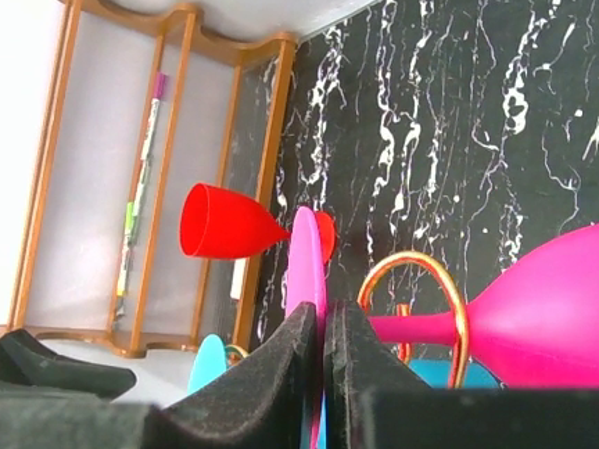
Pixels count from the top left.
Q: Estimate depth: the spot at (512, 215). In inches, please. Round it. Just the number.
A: 18
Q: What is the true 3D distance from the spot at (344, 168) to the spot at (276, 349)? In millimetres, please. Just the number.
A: 581
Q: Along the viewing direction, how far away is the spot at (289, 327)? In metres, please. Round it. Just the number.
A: 0.12
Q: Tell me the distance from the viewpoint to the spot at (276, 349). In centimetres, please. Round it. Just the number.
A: 10
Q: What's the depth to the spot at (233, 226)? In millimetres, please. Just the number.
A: 598
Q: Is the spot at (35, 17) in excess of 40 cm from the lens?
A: Yes
